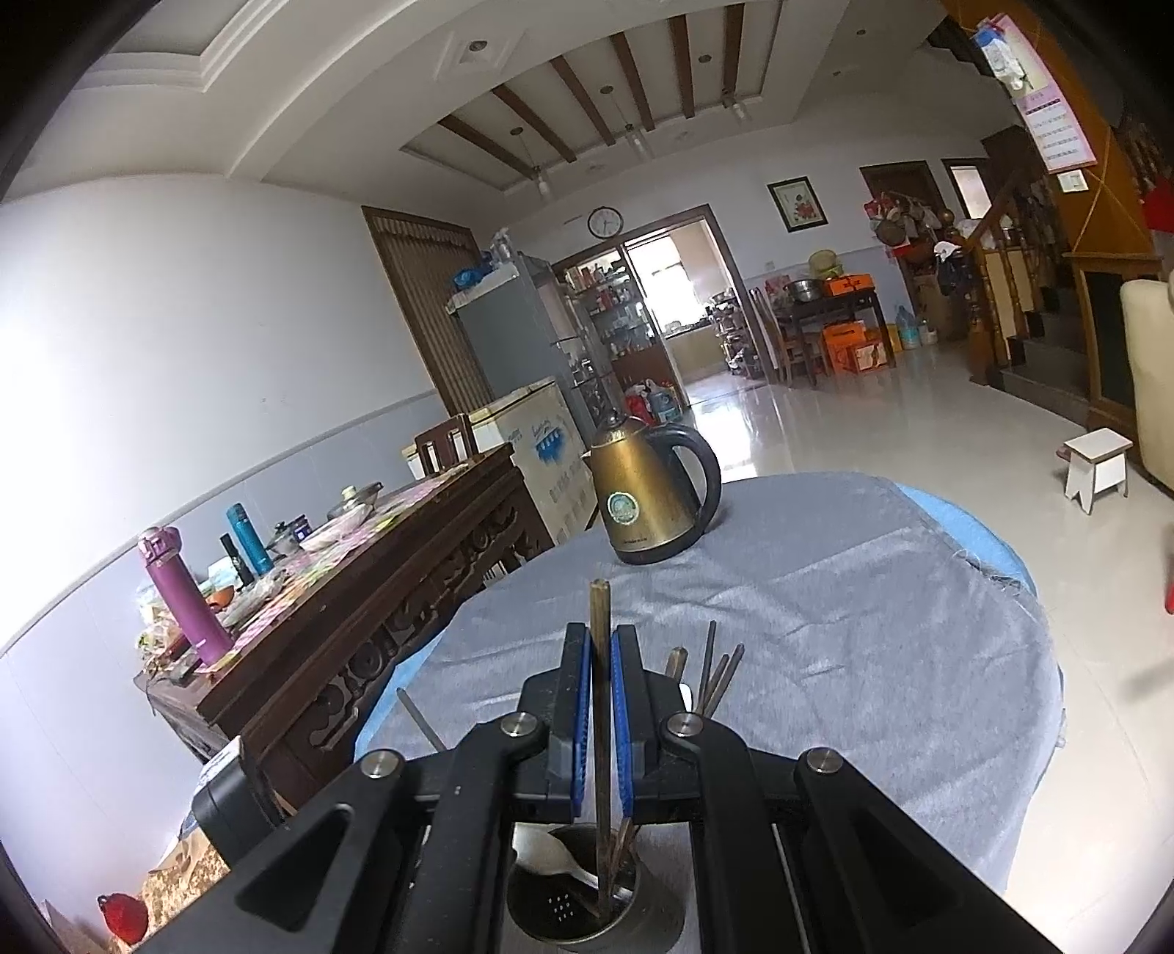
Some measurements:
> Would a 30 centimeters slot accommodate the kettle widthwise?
yes
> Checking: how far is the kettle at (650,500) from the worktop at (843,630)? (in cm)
Just about 34.6 centimeters.
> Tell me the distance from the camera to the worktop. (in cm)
I'd estimate 38.9 centimeters.
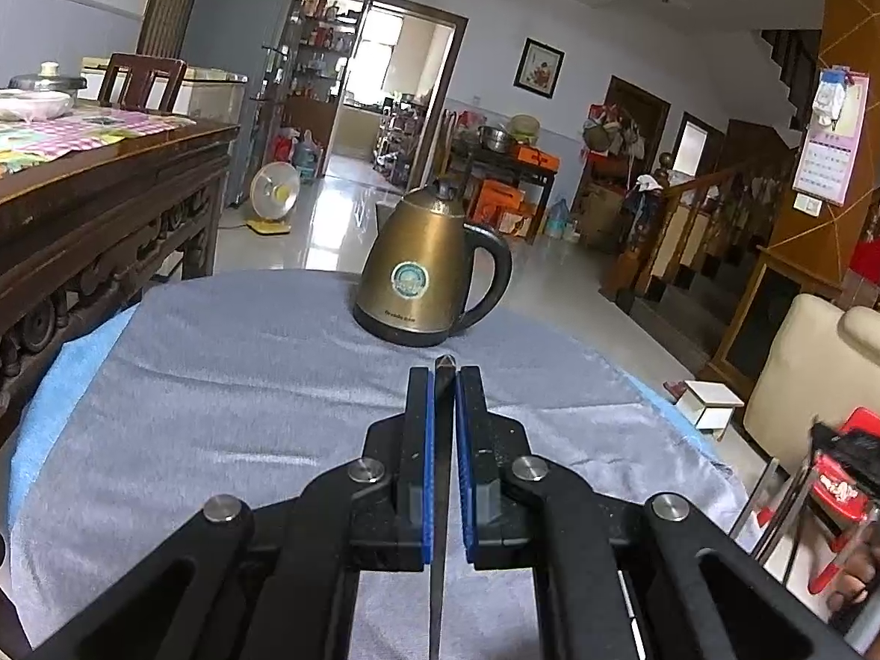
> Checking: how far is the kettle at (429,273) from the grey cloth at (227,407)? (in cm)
Just about 32.2 centimeters.
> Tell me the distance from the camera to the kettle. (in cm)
I'd estimate 62.5 centimeters.
